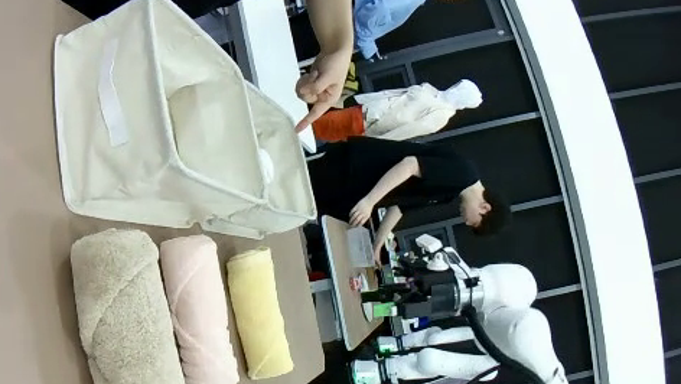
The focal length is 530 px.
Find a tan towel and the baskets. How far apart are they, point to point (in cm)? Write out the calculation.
Tan towel: at (127, 331), depth ≈ 46.5 cm
Baskets: at (163, 129), depth ≈ 47.4 cm
Gap across the image ≈ 19.1 cm
Depth gap = 47.4 - 46.5 = 0.9 cm
Distance = √(gap across the image² + depth gap²) = √(19.1² + 0.9²) = 19.1 cm
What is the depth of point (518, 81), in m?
3.889
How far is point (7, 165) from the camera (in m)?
0.434
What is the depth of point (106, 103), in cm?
49.4
